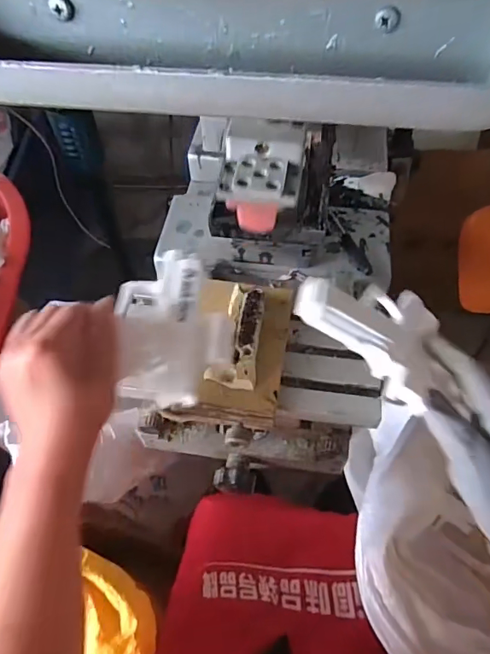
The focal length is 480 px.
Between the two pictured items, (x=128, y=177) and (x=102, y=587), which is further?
(x=128, y=177)

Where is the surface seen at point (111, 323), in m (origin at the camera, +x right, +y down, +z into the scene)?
(-0.091, -0.003, 0.324)

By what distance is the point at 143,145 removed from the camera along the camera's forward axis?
161.4 cm

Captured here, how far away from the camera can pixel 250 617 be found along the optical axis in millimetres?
521

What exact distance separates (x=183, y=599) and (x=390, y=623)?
23.0 centimetres

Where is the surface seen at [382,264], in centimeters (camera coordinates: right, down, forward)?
(17.0, -7.8, 58.9)

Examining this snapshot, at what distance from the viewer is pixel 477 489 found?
299 mm

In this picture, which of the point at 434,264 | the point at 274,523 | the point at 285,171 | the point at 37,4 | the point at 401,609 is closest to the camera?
the point at 37,4

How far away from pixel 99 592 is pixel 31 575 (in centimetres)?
13.3

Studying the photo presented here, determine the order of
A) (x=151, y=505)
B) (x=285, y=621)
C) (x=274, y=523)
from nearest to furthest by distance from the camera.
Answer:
(x=285, y=621)
(x=274, y=523)
(x=151, y=505)

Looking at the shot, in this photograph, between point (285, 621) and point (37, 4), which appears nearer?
point (37, 4)

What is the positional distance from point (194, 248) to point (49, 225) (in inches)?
42.81

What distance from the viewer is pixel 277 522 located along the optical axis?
0.645 m

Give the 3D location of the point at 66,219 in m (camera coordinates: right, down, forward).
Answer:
(-0.577, -0.345, 1.536)

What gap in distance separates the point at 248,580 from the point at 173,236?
1.420 feet

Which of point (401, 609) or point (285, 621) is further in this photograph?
point (285, 621)

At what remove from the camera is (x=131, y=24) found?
181 millimetres

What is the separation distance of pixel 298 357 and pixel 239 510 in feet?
1.069

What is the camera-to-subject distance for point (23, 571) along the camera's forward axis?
290 mm

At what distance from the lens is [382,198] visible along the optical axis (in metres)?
0.705

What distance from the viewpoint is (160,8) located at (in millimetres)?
175

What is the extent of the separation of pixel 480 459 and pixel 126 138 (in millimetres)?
1579

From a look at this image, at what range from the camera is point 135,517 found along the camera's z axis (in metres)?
0.824
